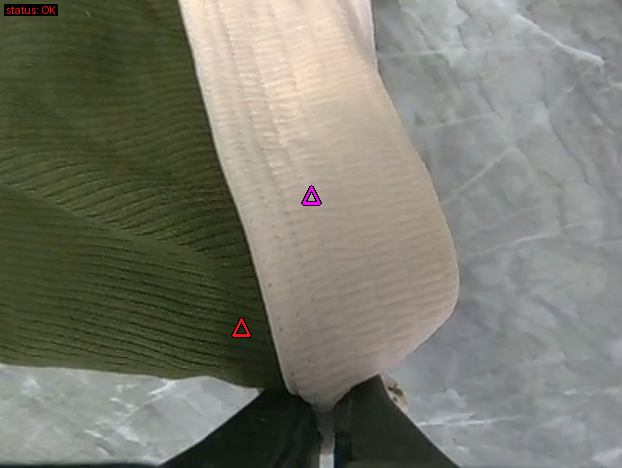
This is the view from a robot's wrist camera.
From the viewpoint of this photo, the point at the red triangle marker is 13.1 cm away.
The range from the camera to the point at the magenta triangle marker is 11.5 cm.
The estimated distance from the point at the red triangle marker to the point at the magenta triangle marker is 3.4 cm.
